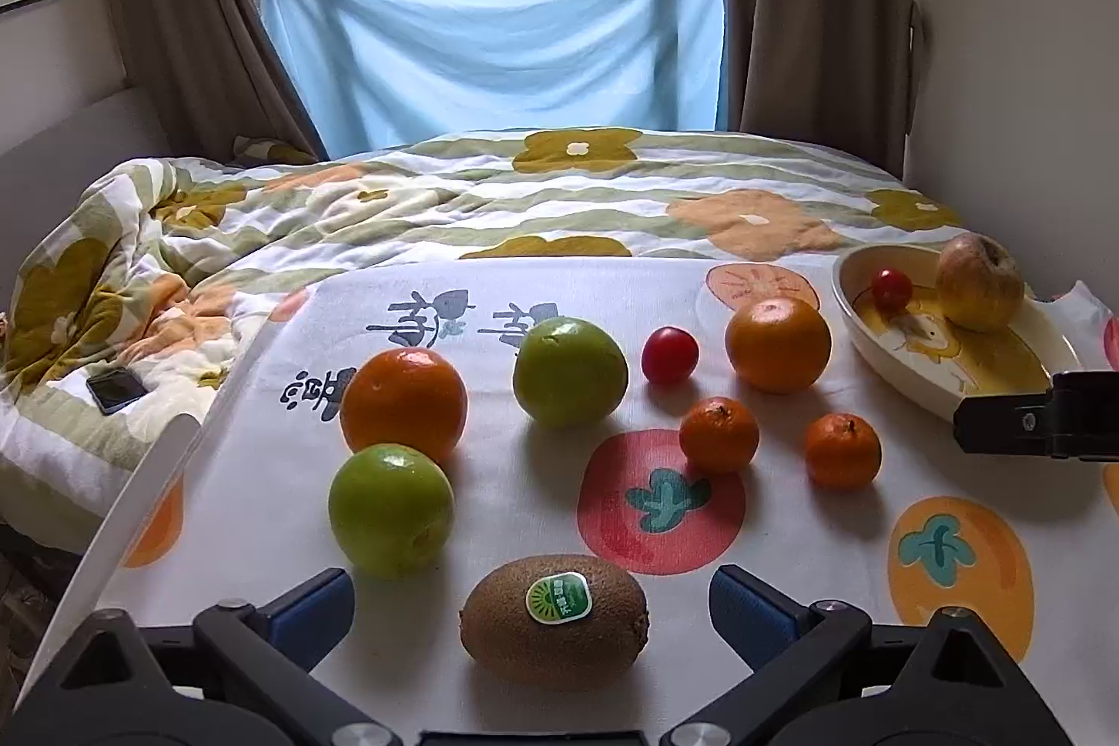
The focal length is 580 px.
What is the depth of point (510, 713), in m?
0.189
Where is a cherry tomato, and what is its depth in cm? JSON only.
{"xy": [671, 352], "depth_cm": 29.6}
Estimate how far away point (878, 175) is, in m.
1.048
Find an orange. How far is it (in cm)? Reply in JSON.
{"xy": [406, 398], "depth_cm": 24.9}
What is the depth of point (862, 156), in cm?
125.1
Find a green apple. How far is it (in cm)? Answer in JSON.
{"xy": [388, 502], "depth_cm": 21.0}
